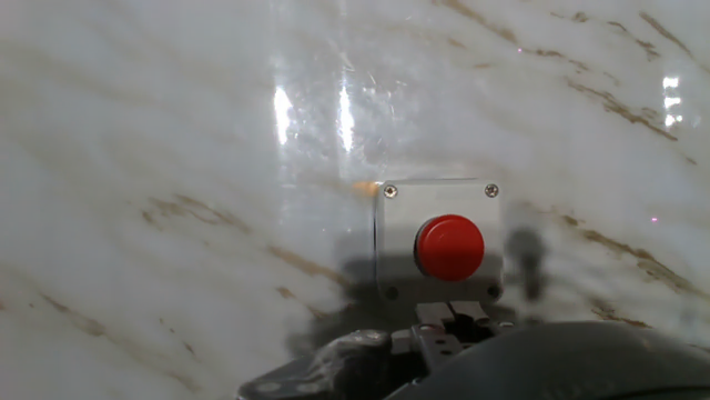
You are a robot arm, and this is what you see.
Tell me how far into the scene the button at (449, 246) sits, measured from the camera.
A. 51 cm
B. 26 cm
B.
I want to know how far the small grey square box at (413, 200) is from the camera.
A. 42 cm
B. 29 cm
B.
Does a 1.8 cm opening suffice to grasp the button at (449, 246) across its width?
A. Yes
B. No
B.
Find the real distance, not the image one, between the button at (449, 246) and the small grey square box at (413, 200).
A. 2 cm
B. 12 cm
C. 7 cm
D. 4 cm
D.
